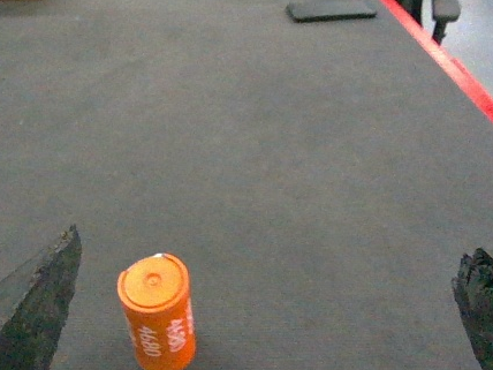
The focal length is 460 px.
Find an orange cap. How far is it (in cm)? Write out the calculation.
Location: (158, 315)
Opposite edges: (128, 325), (190, 307)
Span in pixels = sqrt((190 - 128)^2 + (325 - 307)^2) = 65 px
Actual span: about 4.0 cm
Distance from the camera = focal length * actual span / span in pixels = 460 * 4.0 / 65 = 28.3 cm
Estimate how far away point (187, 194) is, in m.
0.487
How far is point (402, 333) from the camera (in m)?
0.347
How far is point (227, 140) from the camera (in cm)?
57.3
